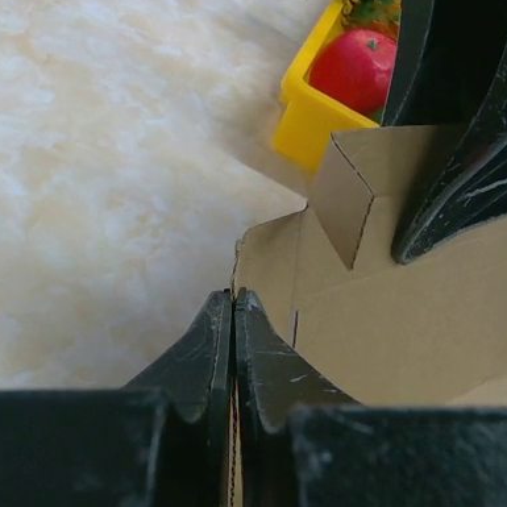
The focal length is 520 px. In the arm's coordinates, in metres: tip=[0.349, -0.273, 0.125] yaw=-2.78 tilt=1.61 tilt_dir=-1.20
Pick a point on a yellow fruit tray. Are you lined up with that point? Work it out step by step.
Yellow fruit tray: pixel (312, 115)
Spot straight below the gripper: (156, 441)
Offset right in the picture ≈ 0.074 m
Offset up in the picture ≈ 0.209 m
Picture right, in the arm's axes = (cos(yaw), sin(yaw)) = (cos(-2.78), sin(-2.78)) = (-0.935, -0.354)
Picture up, in the arm's axes = (-sin(yaw), cos(yaw)) = (0.354, -0.935)
Move = offset right × picture right + offset up × picture up = 0.074 × (-0.935, -0.354) + 0.209 × (0.354, -0.935) = (0.005, -0.222) m
New position = tip + move = (0.349, -0.273) + (0.005, -0.222) = (0.354, -0.495) m
Length of the move = √(0.005² + (-0.222)²) = 0.222 m
Lined up (within 0.02 m)? 0.222 ≥ 0.02, so no
